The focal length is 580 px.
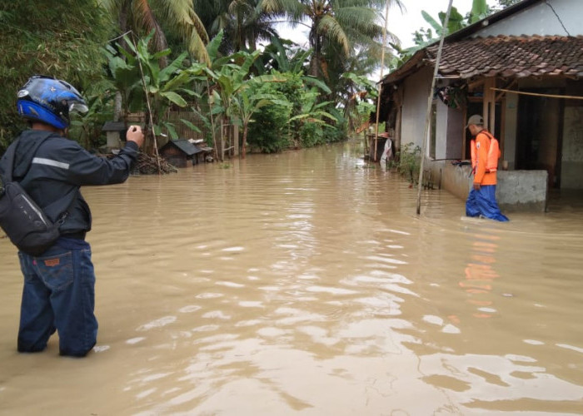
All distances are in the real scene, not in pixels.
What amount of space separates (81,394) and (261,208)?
661 centimetres

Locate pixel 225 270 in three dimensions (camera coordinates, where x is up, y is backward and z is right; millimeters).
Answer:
(-620, -5688, -652)

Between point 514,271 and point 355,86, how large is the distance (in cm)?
3837

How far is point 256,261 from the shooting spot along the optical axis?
606 cm

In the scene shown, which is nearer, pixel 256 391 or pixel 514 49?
pixel 256 391

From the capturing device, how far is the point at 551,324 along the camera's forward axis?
4.21 m

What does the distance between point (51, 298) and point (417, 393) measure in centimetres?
218

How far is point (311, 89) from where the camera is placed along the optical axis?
30.2 m

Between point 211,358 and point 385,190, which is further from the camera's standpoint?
point 385,190

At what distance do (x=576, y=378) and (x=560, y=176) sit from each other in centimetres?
1001

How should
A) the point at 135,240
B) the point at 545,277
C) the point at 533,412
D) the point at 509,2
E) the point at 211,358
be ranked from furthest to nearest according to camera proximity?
1. the point at 509,2
2. the point at 135,240
3. the point at 545,277
4. the point at 211,358
5. the point at 533,412

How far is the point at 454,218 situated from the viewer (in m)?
8.85

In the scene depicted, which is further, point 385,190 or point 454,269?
point 385,190

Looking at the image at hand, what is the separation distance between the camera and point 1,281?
536 cm

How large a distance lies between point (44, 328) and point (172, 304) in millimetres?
1230

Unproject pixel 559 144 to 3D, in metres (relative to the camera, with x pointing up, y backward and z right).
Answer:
(1.35, -12.19, 5.65)

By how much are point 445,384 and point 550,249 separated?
4.04 metres

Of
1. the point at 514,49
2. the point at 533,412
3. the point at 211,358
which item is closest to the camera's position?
the point at 533,412

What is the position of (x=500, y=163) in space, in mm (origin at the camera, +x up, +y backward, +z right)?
(853, -11055, 4012)

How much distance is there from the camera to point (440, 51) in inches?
335

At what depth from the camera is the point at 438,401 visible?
10.2ft

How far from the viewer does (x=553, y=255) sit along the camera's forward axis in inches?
251

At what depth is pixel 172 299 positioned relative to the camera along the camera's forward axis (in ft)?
15.9
